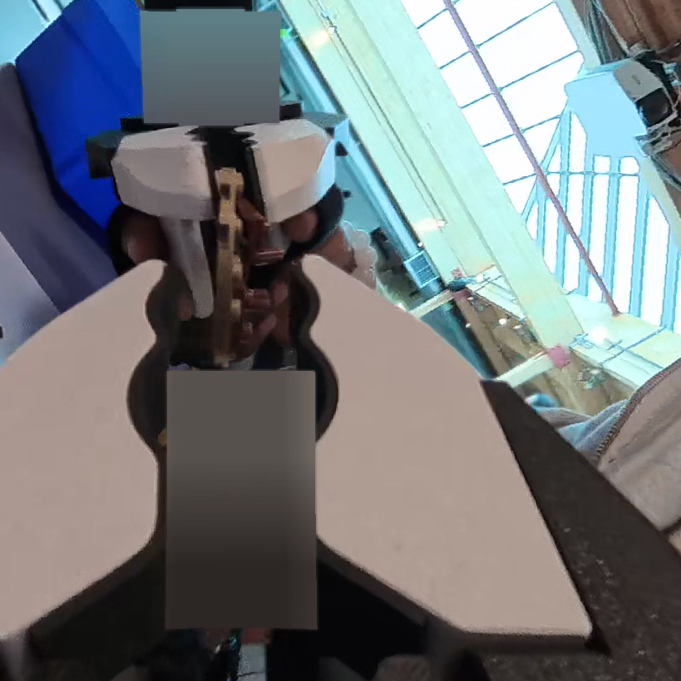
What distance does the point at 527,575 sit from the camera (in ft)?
0.239

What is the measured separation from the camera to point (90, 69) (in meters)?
0.420

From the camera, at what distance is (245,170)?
0.166m

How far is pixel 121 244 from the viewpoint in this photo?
205mm

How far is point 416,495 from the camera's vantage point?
8.0cm
